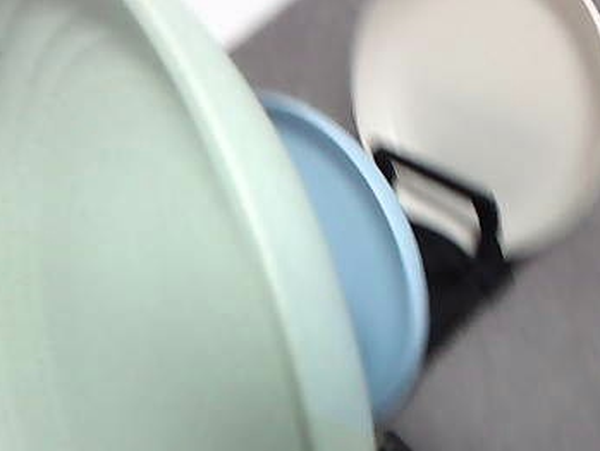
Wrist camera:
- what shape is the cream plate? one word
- Round
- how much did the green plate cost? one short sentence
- Can't tell the price from a photo.
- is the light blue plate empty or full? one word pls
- Empty
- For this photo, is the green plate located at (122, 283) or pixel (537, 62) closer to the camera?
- the green plate located at (122, 283)
